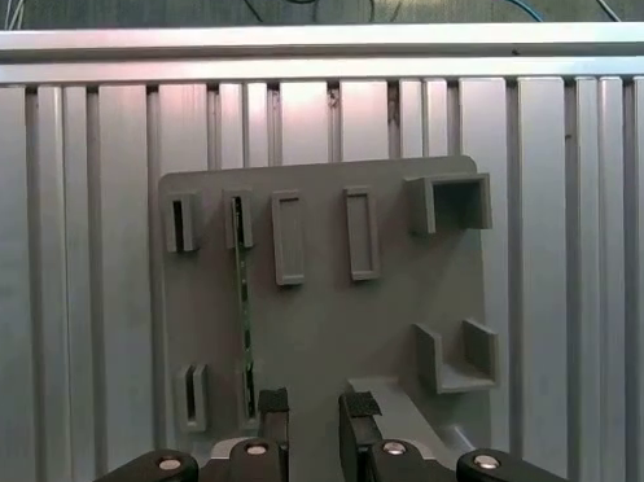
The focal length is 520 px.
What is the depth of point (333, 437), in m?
0.33
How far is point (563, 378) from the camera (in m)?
0.34
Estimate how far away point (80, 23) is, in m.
1.16
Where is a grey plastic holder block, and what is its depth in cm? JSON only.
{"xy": [363, 233], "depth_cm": 32.3}
